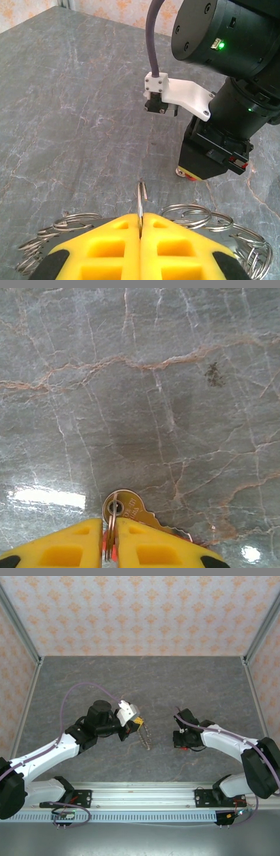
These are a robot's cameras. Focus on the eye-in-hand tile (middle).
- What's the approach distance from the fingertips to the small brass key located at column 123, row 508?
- 1.2 centimeters along the approach axis.
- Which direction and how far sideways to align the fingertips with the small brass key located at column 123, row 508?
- Maybe 0.6 centimeters to the right.
